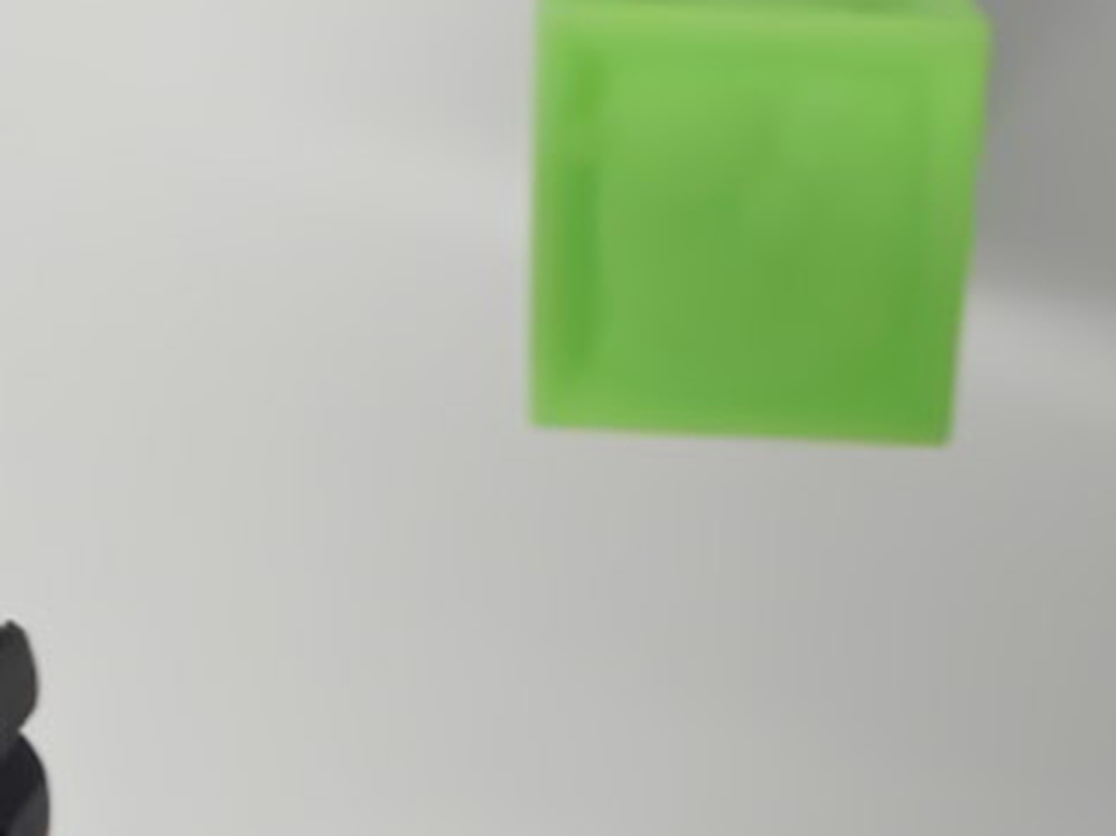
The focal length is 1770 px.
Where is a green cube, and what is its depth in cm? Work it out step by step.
Location: (757, 113)
Edges: (535, 178), (975, 200)
Size in the image = √((975 − 535)² + (200 − 178)²) = 441 px
Real size ≈ 5.2 cm
Depth = focal length × real size ÷ size in the image = 1770 × 5.2 ÷ 441 = 20.9 cm
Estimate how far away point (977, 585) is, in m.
0.344
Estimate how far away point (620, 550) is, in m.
0.341
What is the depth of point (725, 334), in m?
0.215
